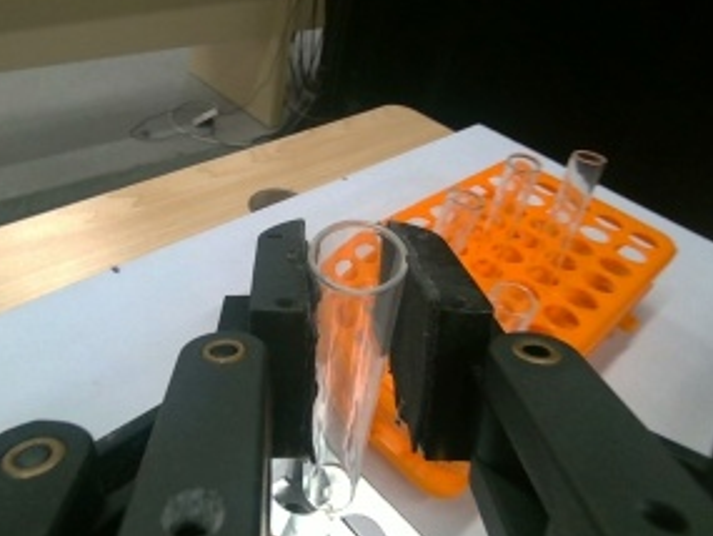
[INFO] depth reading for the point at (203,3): 5 ft
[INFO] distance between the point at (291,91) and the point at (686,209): 4 ft
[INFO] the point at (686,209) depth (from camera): 3 ft
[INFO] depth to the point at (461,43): 4 ft
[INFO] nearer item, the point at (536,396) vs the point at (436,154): the point at (536,396)
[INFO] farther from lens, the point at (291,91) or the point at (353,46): the point at (291,91)
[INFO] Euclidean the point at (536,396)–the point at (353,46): 5 ft
